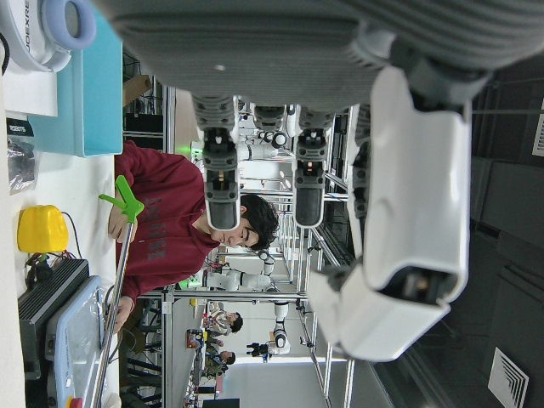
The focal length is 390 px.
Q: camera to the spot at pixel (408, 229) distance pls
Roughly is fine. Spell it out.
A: Eight centimetres.
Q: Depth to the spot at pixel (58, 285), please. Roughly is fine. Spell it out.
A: Seventy-six centimetres.
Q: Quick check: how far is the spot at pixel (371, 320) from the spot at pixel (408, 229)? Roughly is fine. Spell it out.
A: Three centimetres.
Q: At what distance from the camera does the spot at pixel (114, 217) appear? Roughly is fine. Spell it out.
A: One hundred nineteen centimetres.
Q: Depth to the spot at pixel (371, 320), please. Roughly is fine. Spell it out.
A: Ten centimetres.
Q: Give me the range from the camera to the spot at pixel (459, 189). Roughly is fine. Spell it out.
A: Eight centimetres.
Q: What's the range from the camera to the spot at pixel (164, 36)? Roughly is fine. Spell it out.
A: Eight centimetres.
